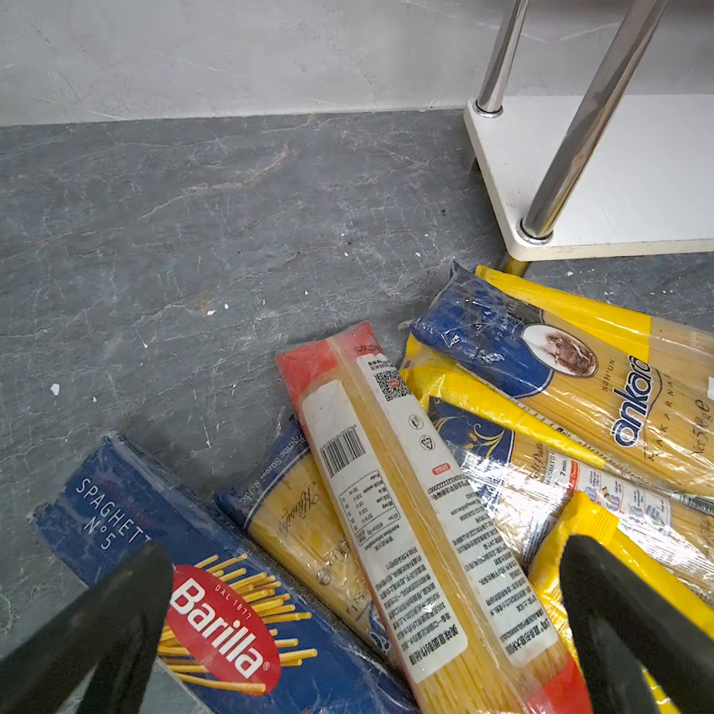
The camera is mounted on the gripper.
Along the gripper's pointing axis, does a displacement of 100 mm bring the fingertips beyond the plane level with the dark blue Barilla box at <224, 605>?
A) Yes
B) No
A
If the red-ended bag at <415, 507> were picked up and set down at the dark blue Barilla box at <224, 605>, which way would it have moved across the image: left or right?
A) right
B) left
B
